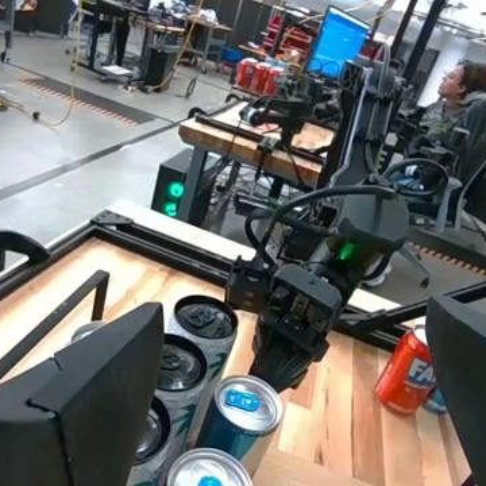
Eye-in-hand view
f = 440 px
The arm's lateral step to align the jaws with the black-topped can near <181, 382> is 2.1 inches left.
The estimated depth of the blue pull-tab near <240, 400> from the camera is 13.3 inches.
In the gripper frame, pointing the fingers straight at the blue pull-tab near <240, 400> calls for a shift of 0.6 inches left and 6.7 inches down.
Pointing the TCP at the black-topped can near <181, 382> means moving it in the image down.
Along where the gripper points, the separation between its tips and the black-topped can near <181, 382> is 5.8 inches.
